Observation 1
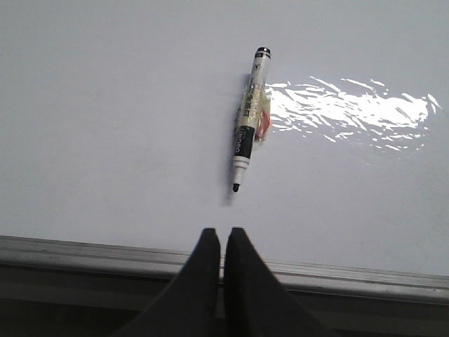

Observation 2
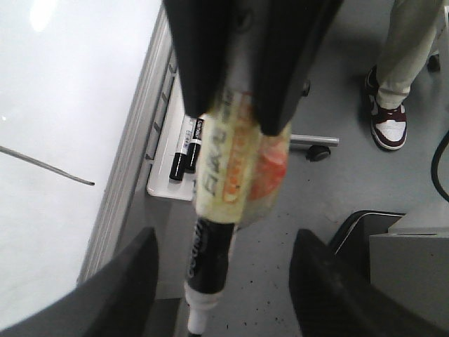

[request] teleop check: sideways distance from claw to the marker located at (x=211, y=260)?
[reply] 0.4 cm left
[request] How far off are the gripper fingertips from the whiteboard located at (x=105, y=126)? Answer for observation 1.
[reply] approx. 23.5 cm
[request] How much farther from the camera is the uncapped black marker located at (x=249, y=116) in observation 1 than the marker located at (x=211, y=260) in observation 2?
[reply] 19.0 cm
